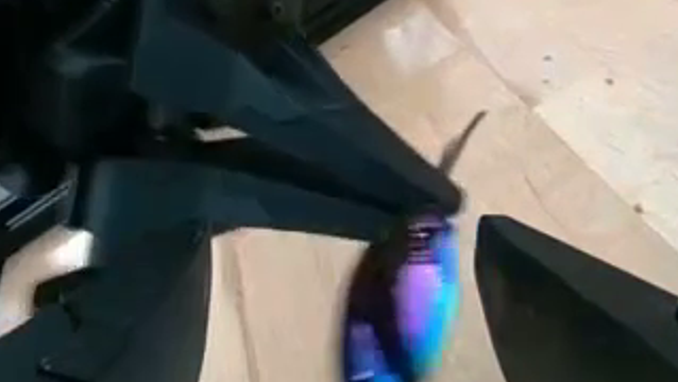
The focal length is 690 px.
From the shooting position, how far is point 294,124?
0.484 ft

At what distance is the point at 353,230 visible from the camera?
151mm

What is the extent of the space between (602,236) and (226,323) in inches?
7.90

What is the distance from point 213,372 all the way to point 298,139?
25.1cm

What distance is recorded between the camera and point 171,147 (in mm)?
166

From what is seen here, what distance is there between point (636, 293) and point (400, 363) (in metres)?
0.052

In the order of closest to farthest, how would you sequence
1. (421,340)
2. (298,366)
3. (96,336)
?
(96,336)
(421,340)
(298,366)

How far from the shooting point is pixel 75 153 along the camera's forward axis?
166mm

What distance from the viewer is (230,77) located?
149mm

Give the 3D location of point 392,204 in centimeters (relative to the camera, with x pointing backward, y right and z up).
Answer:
(-14.7, 1.1, -0.3)

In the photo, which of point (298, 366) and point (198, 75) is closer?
point (198, 75)

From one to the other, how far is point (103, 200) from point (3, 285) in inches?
18.36

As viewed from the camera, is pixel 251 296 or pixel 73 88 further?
pixel 251 296

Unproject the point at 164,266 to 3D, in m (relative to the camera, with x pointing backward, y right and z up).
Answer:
(-0.084, -0.022, -0.009)

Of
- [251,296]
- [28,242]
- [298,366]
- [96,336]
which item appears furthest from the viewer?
[28,242]

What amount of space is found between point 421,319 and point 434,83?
32.5 centimetres

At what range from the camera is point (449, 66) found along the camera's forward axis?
0.439 m

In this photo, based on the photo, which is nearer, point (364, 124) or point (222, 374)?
point (364, 124)

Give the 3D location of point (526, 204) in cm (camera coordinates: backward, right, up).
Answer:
(-33.3, 8.6, -0.6)

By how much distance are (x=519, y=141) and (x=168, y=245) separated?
29.8 centimetres

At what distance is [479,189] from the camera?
0.356m

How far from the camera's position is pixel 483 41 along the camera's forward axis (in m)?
0.437

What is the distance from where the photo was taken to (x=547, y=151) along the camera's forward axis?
348mm
